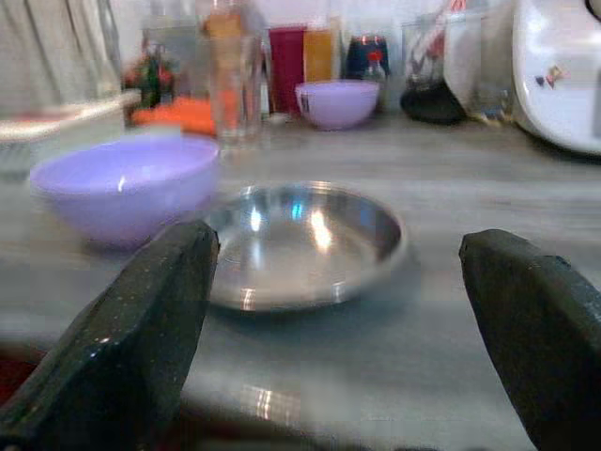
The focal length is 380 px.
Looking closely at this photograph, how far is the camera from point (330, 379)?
177 mm

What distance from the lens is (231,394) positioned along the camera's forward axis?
0.17 m

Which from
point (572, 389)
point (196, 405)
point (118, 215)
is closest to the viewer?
point (572, 389)

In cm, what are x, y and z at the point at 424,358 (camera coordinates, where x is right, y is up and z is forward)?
(6.0, -6.7, 18.5)

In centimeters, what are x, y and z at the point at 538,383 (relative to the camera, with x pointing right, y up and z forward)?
(4.4, -3.0, 7.1)

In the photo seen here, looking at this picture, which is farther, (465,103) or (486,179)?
(465,103)

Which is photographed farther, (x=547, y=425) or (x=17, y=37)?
(x=17, y=37)

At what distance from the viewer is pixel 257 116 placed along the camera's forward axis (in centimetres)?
50.0

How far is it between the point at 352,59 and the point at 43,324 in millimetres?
634

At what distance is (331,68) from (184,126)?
0.29 m

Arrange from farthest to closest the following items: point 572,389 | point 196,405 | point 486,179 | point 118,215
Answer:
1. point 486,179
2. point 118,215
3. point 196,405
4. point 572,389

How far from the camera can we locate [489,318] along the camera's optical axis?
0.09 m

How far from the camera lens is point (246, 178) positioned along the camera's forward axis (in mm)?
437

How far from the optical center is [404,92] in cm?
67.4

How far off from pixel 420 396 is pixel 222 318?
0.11 m

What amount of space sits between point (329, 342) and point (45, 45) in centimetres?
107.9

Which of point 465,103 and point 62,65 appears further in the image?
point 62,65

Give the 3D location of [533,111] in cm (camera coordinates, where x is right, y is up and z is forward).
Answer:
(26.3, 12.4, 43.0)

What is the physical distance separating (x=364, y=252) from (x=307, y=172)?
20.5cm

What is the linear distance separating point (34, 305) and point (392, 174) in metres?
0.34

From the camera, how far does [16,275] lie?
273 mm

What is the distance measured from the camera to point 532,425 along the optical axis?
0.07 m

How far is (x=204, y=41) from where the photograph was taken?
44.6 centimetres
